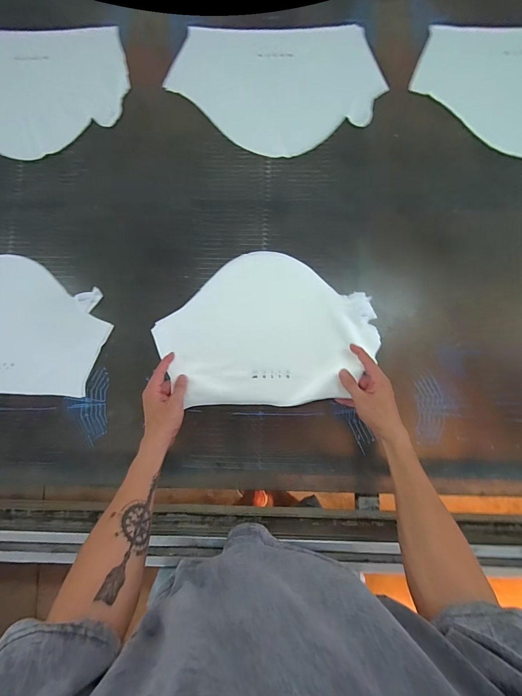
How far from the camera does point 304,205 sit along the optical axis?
2.153ft

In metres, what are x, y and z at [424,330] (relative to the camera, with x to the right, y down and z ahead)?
(0.308, -0.032, 0.647)

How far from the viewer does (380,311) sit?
0.657m

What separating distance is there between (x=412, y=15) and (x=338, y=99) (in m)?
0.256

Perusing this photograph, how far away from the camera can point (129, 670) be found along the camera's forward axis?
296mm

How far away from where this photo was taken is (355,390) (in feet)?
1.853

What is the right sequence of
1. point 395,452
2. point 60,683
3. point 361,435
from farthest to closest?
point 361,435 > point 395,452 > point 60,683

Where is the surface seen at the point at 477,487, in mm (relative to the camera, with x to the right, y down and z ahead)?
(396, 255, 627)

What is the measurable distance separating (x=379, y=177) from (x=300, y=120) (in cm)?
20.2

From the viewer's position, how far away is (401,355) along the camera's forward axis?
64.4cm

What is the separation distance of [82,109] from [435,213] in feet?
2.429

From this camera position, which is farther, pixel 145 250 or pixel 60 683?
pixel 145 250

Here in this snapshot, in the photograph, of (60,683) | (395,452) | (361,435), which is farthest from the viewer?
(361,435)

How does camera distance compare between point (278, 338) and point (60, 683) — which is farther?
point (278, 338)

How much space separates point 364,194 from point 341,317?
9.57 inches

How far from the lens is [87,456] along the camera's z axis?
63.8cm

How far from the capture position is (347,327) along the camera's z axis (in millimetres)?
628

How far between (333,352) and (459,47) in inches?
26.12

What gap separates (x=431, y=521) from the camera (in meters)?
0.432

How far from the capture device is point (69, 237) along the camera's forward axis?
2.268 feet

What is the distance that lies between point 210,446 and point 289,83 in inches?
29.43

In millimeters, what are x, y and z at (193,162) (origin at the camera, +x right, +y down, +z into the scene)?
(-136, -378, 698)

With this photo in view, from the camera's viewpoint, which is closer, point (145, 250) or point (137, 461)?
point (137, 461)
